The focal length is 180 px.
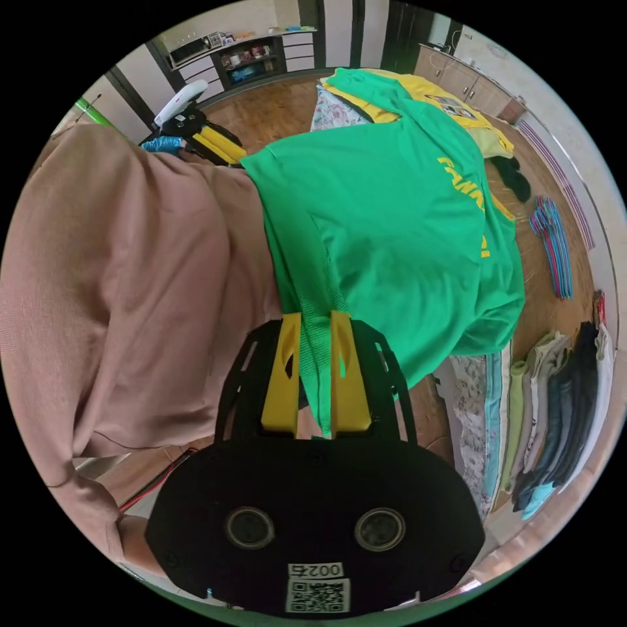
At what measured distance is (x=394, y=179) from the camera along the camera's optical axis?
0.971ft

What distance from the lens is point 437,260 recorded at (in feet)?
0.901

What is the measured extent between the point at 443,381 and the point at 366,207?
905 millimetres

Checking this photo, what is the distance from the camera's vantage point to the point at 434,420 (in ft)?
2.962

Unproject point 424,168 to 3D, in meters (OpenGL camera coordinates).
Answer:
(0.260, 0.358, -0.306)

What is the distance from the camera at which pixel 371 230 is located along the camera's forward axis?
0.905 ft

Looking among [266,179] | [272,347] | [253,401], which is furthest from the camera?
[266,179]

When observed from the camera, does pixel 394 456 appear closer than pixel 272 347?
Yes

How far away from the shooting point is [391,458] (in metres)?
0.043

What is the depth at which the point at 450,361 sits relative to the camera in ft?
2.097

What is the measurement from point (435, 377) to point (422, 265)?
0.882 m

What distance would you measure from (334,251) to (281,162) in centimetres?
18.5

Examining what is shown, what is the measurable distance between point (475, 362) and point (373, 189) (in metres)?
0.578

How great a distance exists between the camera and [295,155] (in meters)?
0.241

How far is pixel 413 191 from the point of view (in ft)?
0.985

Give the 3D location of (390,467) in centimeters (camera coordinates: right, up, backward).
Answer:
(2.2, -4.4, -4.0)

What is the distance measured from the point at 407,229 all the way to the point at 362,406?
33.5 cm

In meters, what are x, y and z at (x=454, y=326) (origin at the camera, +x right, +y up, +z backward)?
(0.222, -0.015, -0.245)

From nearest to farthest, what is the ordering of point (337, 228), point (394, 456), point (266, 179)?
1. point (394, 456)
2. point (266, 179)
3. point (337, 228)

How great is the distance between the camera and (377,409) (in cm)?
6.4

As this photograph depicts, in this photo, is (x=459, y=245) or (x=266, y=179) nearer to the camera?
(x=266, y=179)

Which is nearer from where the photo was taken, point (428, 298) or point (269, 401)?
point (269, 401)

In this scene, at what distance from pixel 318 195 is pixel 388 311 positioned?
0.691 feet
